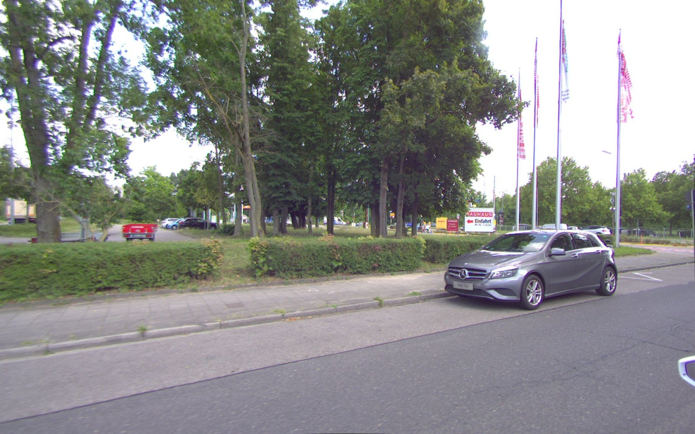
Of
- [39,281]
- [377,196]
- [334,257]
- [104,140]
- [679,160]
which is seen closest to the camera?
[39,281]

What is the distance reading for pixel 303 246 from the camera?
8576 mm

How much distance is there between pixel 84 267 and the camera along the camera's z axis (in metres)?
6.43

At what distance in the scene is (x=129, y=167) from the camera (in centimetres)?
1039

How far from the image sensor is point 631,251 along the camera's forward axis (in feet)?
56.9

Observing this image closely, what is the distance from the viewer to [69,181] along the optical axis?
985 cm

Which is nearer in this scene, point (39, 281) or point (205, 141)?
point (39, 281)

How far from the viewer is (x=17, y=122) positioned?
12224 millimetres

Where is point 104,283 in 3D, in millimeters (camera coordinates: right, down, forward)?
(-4561, 1141, 6619)

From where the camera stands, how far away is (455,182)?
2557cm

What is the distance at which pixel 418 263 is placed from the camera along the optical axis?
1057 cm

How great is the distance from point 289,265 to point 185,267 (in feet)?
7.37

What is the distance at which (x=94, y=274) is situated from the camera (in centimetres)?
653

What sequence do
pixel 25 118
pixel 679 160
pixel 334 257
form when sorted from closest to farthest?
pixel 334 257 → pixel 25 118 → pixel 679 160

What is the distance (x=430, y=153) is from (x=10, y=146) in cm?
2835

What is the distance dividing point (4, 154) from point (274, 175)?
1757cm

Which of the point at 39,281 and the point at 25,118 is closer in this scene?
the point at 39,281

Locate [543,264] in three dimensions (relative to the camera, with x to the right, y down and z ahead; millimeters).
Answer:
(3679, 822, 6764)

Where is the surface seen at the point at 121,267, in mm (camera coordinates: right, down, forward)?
(-4341, 879, 6768)

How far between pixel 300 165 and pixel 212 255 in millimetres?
30397

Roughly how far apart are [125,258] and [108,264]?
28 centimetres

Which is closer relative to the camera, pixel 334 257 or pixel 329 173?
pixel 334 257

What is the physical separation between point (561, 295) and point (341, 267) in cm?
505
